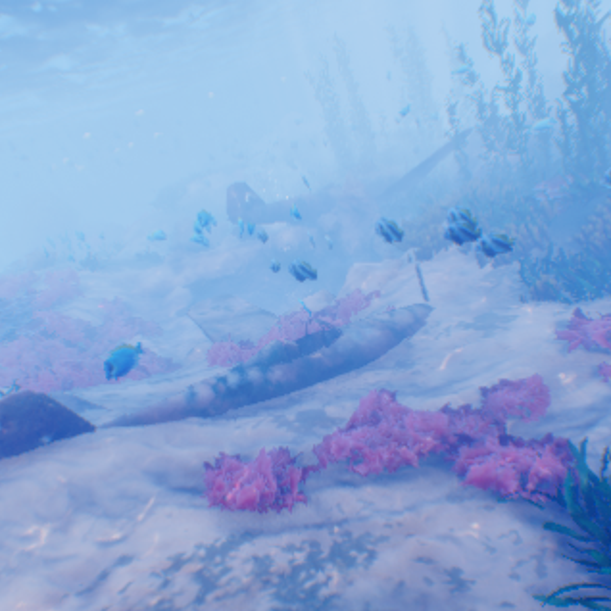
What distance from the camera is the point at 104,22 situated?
32.8 metres

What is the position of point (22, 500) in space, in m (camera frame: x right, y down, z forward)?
(-3.97, 2.75, 8.40)

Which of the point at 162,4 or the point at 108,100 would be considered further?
the point at 108,100

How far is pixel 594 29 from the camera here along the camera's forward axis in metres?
20.1

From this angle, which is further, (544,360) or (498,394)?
(544,360)

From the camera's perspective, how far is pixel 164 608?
21.7ft

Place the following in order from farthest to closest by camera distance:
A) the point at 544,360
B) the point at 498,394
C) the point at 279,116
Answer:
1. the point at 279,116
2. the point at 544,360
3. the point at 498,394

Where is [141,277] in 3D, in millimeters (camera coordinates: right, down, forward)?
(-7702, -1221, 28655)

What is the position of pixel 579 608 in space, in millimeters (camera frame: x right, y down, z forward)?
(2785, 3100, 6193)

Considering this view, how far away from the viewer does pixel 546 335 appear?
12.3m

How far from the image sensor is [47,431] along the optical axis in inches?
387

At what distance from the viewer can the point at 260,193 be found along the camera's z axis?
4369 centimetres

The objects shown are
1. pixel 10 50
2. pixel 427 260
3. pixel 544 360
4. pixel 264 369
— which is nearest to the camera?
pixel 544 360

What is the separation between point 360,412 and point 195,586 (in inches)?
157

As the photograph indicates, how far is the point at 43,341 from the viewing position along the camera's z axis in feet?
63.7

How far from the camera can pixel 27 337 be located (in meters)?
19.8

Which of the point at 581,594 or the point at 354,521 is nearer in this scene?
the point at 581,594

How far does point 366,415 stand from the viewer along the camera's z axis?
9951 mm

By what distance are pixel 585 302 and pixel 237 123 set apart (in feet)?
201

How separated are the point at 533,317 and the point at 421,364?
2719mm

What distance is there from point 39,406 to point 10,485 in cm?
140

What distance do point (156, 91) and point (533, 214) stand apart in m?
65.9

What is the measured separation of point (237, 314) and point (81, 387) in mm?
5084
